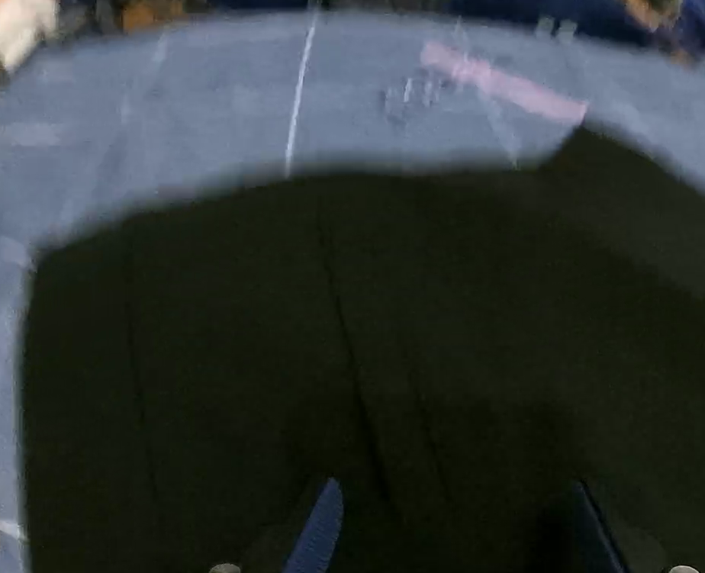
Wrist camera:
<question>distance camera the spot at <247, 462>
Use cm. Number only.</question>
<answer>12.8</answer>
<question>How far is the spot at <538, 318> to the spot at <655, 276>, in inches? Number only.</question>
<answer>2.6</answer>
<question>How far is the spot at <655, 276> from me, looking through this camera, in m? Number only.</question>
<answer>0.170</answer>
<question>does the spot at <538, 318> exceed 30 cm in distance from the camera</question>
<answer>No</answer>
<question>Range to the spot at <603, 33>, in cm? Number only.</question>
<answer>40.3</answer>
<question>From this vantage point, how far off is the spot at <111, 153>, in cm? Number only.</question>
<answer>25.3</answer>
